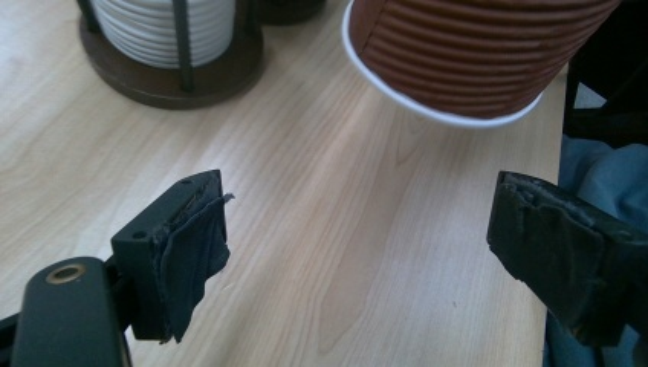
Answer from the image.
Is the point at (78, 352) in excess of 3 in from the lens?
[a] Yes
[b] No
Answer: [b]
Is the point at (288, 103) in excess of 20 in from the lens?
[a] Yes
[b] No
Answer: [b]
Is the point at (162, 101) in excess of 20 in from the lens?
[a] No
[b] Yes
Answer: [a]
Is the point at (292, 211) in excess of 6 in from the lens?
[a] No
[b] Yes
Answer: [b]
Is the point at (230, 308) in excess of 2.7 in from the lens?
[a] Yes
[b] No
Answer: [a]
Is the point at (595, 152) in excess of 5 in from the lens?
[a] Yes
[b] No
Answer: [a]
